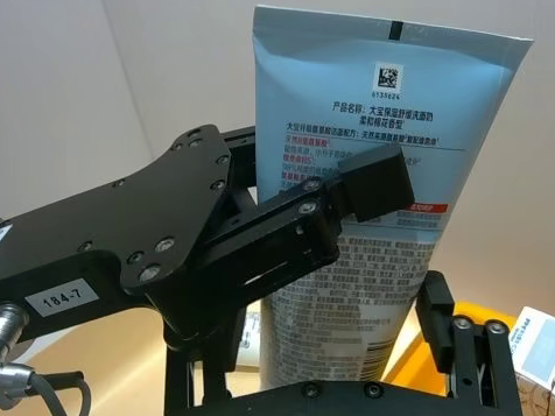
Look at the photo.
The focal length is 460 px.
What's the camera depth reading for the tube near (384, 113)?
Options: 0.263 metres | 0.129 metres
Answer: 0.129 metres
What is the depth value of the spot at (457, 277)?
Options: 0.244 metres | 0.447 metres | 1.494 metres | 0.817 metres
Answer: 0.447 metres
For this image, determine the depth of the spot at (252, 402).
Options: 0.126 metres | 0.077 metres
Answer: 0.126 metres
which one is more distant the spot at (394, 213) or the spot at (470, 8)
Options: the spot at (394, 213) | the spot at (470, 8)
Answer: the spot at (470, 8)
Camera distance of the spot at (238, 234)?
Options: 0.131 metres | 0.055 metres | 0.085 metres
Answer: 0.131 metres
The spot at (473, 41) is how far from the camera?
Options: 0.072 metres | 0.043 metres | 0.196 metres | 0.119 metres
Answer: 0.119 metres
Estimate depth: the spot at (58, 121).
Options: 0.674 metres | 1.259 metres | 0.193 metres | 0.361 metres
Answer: 0.674 metres
